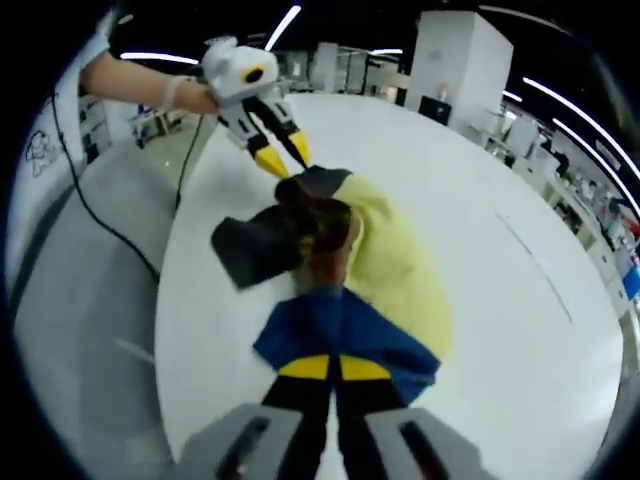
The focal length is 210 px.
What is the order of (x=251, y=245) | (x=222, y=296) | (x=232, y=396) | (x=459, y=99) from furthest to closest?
1. (x=459, y=99)
2. (x=251, y=245)
3. (x=222, y=296)
4. (x=232, y=396)

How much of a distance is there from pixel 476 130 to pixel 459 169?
2365 mm

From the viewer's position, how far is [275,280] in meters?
0.194

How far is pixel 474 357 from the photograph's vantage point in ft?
0.492

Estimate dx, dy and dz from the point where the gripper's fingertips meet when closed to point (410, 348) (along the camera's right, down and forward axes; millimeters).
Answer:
(46, 10, 5)

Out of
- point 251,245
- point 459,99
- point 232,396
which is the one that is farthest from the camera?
point 459,99

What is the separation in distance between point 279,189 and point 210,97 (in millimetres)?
181

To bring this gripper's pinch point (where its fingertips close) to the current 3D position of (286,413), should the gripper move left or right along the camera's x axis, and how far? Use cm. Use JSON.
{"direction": "left", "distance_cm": 2.6}

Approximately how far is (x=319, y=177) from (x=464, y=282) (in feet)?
0.703

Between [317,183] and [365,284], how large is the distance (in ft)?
0.434

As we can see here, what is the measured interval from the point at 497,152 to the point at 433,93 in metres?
1.283

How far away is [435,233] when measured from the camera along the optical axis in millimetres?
259

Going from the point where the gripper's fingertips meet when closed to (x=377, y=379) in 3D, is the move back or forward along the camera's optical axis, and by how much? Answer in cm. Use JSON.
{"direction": "back", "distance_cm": 4.7}

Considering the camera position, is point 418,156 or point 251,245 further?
point 418,156

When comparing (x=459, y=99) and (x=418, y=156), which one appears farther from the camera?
(x=459, y=99)

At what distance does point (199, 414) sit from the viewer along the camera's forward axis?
0.105 metres

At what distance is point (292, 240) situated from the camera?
0.660ft

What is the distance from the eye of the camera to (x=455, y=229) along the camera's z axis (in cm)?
27.1

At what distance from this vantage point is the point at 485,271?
0.224 m

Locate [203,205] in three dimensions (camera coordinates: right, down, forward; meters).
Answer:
(-0.187, -0.077, 0.261)

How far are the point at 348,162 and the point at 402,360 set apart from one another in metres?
0.349

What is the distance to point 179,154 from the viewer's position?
87.54 inches

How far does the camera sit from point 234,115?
0.193m

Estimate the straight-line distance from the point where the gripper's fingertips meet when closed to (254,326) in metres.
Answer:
0.083

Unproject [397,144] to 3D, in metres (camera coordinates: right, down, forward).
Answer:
(0.180, -0.306, 0.487)

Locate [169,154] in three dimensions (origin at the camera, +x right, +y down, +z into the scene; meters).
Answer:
(-2.532, -1.628, 2.274)

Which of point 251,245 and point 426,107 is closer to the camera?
point 251,245
